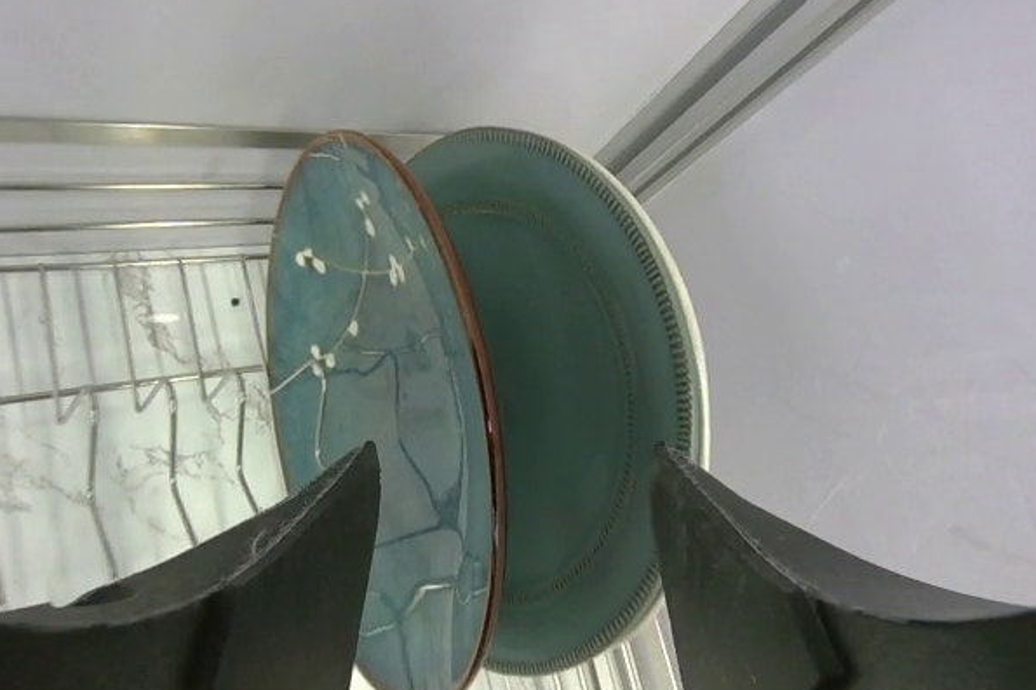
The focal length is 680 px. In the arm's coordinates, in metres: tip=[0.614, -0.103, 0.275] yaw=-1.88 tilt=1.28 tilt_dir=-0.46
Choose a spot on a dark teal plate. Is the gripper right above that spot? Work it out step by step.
Dark teal plate: pixel (578, 290)
Going straight down, the gripper lands at: (305, 568)
Error right in the picture: about 0.053 m
Error up in the picture: about 0.083 m
Picture right, in the arm's axes = (cos(yaw), sin(yaw)) = (cos(-1.88), sin(-1.88)) = (-0.304, -0.953)
Picture up, in the arm's axes = (-sin(yaw), cos(yaw)) = (0.953, -0.304)
Move = error right * picture right + error up * picture up = 0.053 * (-0.304, -0.953) + 0.083 * (0.953, -0.304) = (0.063, -0.076) m
New position = tip + move = (0.614, -0.103) + (0.063, -0.076) = (0.677, -0.179) m
Distance to move = sqrt(0.063^2 + (-0.076)^2) = 0.099 m
Lined up (within 0.02 m)? 0.099 >= 0.02, so no
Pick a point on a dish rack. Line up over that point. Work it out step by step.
Dish rack: pixel (121, 438)
Going straight down, the gripper lands at: (305, 568)
Error right in the picture: about -0.097 m
Error up in the picture: about 0.057 m
Picture right, in the arm's axes = (cos(yaw), sin(yaw)) = (cos(-1.88), sin(-1.88)) = (-0.304, -0.953)
Picture up, in the arm's axes = (-sin(yaw), cos(yaw)) = (0.953, -0.304)
Move = error right * picture right + error up * picture up = -0.097 * (-0.304, -0.953) + 0.057 * (0.953, -0.304) = (0.084, 0.075) m
New position = tip + move = (0.614, -0.103) + (0.084, 0.075) = (0.698, -0.028) m
Distance to move = sqrt(0.084^2 + 0.075^2) = 0.113 m
Lined up already (within 0.02 m)? 0.113 >= 0.02, so no
